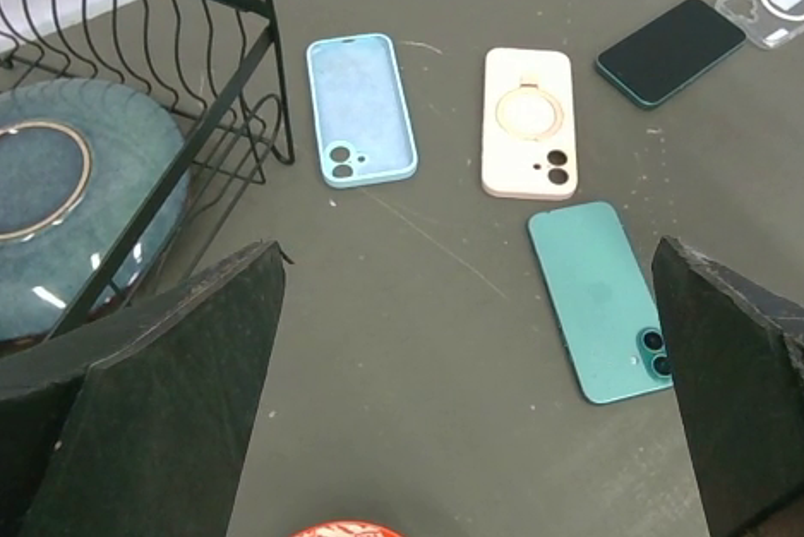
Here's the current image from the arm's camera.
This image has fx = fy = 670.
**Which side of the frame must the teal phone near (599, 290) be shifted toward so it is in line with the gripper?
a) right b) left**
b)

**vertically in the picture, does the light blue case near (359, 105) go down or up to reach the teal phone near (599, 290)?
a) up b) down**
b)

**In the photo, is the teal phone near (599, 290) further right or further left than the light blue case near (359, 105)?
a) left b) right**
b)

